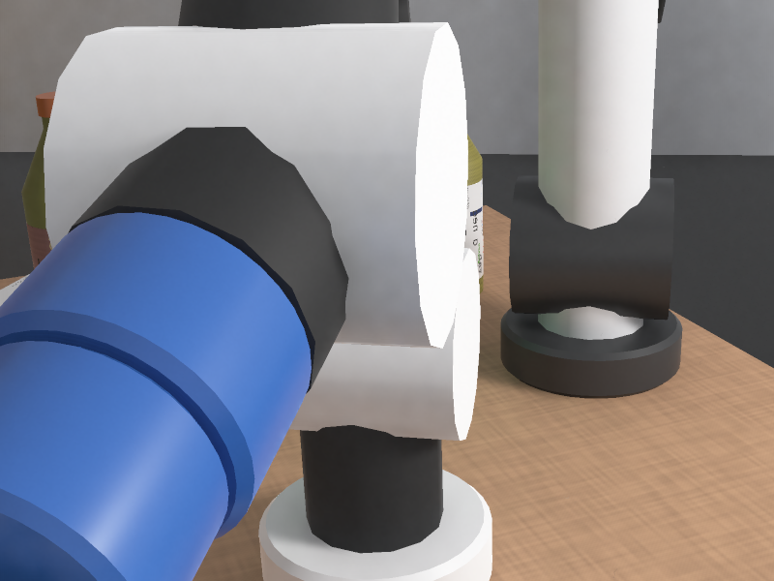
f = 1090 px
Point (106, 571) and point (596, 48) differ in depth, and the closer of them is point (106, 571).
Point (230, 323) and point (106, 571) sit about 2.4 inches from each other.
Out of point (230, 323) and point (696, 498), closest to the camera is point (230, 323).
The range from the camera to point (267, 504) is 26.0 inches.
